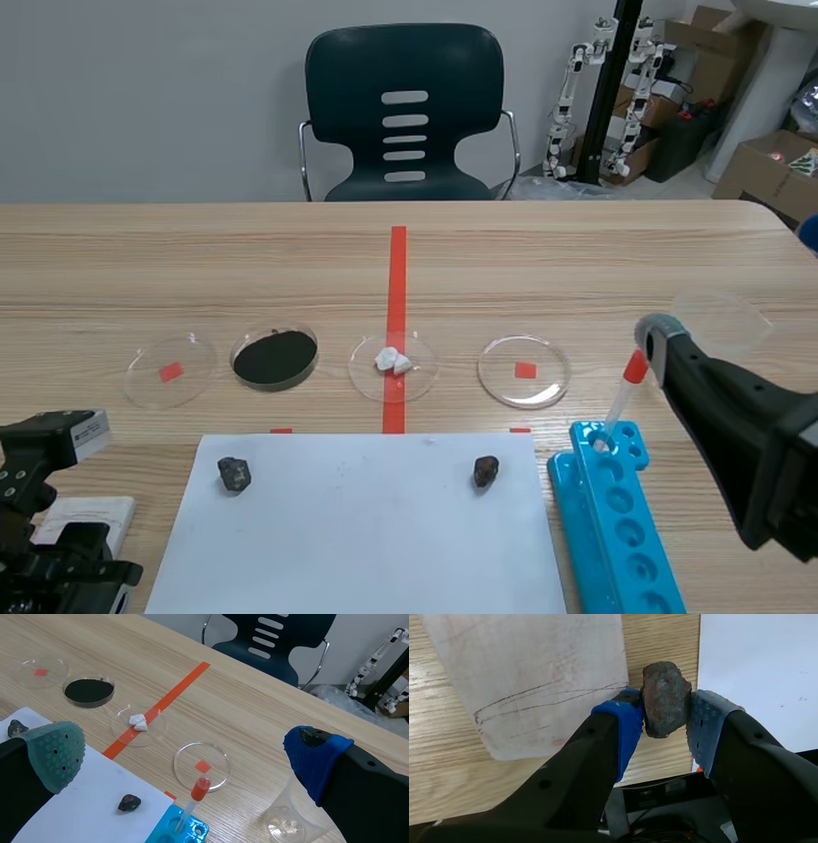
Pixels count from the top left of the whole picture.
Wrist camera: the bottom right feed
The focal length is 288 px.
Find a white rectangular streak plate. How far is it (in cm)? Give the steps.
Position in the image: (521, 629)
Edge pixels: (432, 642), (620, 621)
Apparent size = √((620 - 432)² + (642 - 621)²) = 189 px
Actual size ≈ 6.3 cm
Distance = focal length · actual size / apparent size = 288 · 6.3 / 189 = 9.6 cm
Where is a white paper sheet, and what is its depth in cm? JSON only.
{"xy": [784, 621], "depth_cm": 12.2}
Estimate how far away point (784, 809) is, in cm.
8.3
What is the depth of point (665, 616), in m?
0.112
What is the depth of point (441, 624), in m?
0.091
